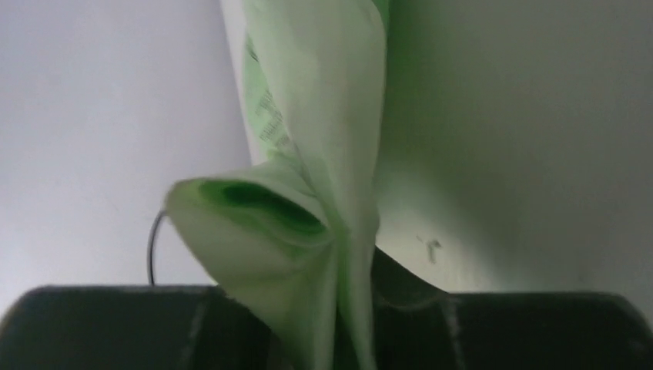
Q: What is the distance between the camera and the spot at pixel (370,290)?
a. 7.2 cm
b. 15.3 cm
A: a.
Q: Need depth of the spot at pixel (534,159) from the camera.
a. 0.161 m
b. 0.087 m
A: b.
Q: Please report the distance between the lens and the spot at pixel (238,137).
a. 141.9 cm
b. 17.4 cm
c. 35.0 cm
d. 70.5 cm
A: d.
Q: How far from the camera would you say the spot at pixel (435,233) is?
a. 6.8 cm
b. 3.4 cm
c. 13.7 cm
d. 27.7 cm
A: c.
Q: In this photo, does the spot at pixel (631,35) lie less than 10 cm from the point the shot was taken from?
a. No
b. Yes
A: b.
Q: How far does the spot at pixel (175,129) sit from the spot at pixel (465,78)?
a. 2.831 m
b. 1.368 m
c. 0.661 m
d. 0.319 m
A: c.
